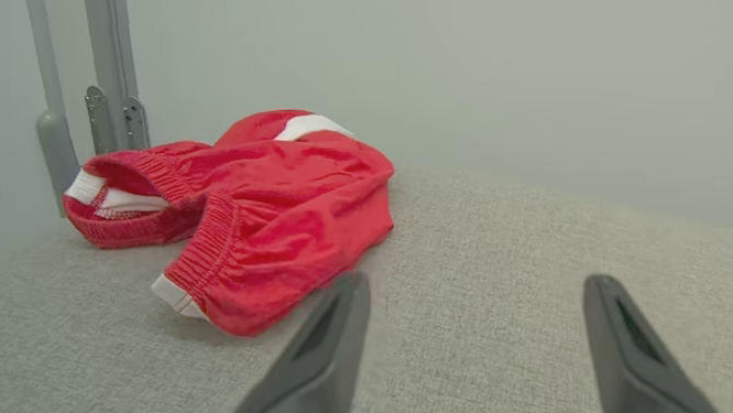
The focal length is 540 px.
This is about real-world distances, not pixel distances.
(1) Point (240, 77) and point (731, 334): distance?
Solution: Somewhere around 0.764 metres.
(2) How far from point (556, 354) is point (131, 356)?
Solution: Just about 0.206 metres.
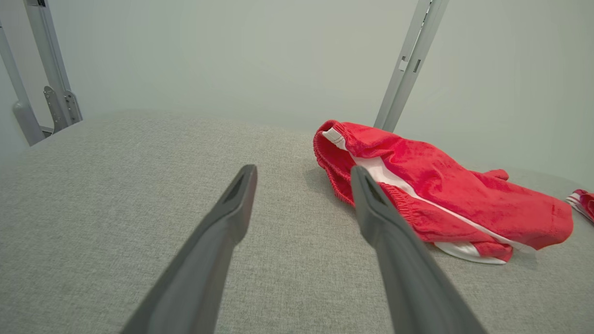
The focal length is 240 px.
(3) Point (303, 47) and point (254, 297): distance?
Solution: Somewhere around 0.617 metres.
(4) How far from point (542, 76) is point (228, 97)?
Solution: Just about 0.921 metres.
